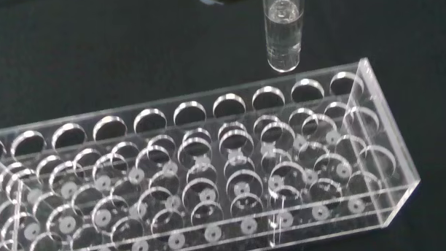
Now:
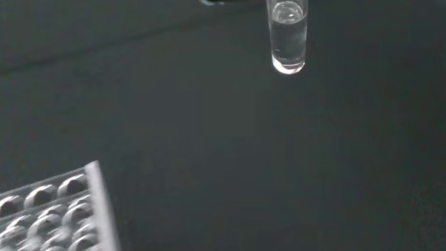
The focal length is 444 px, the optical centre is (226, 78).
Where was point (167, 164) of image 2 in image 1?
[416, 85]
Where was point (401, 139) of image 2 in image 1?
out of view
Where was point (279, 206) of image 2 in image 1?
out of view
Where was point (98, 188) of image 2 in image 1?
[373, 93]
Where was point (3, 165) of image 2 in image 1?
[221, 62]
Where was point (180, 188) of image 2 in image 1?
[437, 116]
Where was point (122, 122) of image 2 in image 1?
[353, 31]
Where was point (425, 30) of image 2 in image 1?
out of view
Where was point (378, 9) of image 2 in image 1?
out of view
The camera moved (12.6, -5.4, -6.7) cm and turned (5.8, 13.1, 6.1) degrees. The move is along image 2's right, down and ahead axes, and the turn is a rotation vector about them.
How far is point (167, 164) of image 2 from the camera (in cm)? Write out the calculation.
In image 1: (416, 85)
Lens distortion: small
Without the rotation = (416, 85) rotated by (-5.8, -13.1, -6.1) degrees = (308, 114)
Shift in x = 308 - 167 = 141 px
Pixels from centre = 308 - 226 = 82 px
Depth = (focal length × move right - pixels from centre × move ahead) / shift = (444 × 12.6 - 82 × (-6.7)) / 141 = (5594.4 - (-549.4)) / 141 = 6143.8 / 141 = 43.6 cm
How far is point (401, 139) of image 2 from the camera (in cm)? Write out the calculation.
In image 1: out of view, so can't triangulate
Estimated depth ≈ 47.2 cm
